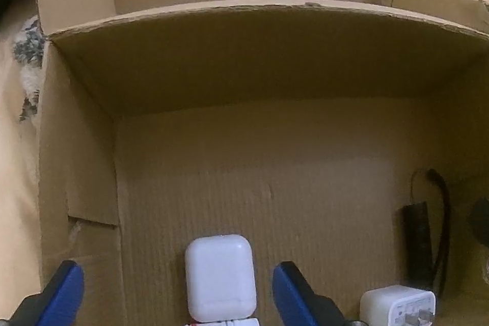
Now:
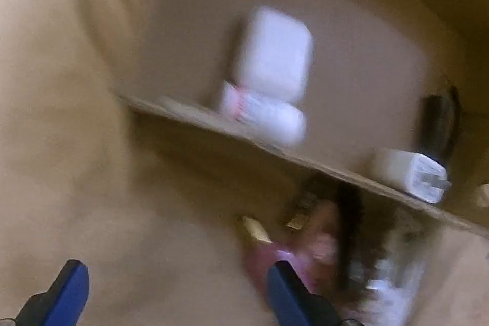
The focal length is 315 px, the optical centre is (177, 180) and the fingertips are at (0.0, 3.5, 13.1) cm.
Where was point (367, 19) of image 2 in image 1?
[307, 173]
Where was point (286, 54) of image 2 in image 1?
[226, 278]
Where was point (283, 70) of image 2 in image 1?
[227, 297]
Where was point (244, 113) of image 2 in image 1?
out of view
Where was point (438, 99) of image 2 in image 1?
[412, 209]
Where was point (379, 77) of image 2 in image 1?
[339, 229]
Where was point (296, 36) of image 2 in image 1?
[232, 252]
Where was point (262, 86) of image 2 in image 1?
[212, 318]
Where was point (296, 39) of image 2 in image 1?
[233, 254]
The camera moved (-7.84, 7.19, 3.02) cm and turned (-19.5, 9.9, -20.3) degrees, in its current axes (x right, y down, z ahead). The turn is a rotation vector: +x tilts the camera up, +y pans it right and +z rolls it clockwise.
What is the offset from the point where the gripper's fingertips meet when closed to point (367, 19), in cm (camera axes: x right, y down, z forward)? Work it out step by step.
In image 1: (307, 173)
Lens distortion: too large to triangulate
Depth by eye ~ 18.5 cm
Right of the camera ~ 14.4 cm
Down from the camera ~ -12.3 cm
From the fingertips = (right, down, depth) - fingertips = (14.4, -12.3, 18.5) - (0.0, 3.5, 13.1) = (14.4, -15.8, 5.4) cm
Would closing now pinch that exact spot? no
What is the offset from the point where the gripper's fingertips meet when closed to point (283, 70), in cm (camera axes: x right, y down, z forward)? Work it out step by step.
In image 1: (227, 297)
Lens distortion: large, but it mostly cancels out here
Without the rotation = (227, 297) rotated by (19.5, -9.9, 20.3) degrees = (149, 186)
Shift in x = 149 - 283 = -134 px
Pixels from centre = 149 - 177 = -28 px
Depth = (focal length * move right - pixels from centre * move ahead) / shift = (315 * (-7.84) - (-28) * 3.02) / (-134) = (-2469.6 - (-84.56)) / (-134) = -2385.04 / (-134) = 17.8 cm
Right of the camera ~ 6.5 cm
Down from the camera ~ -6.8 cm
From the fingertips = (right, down, depth) - fingertips = (6.5, -6.8, 17.8) - (0.0, 3.5, 13.1) = (6.5, -10.3, 4.7) cm
Would closing now pinch that exact spot? no
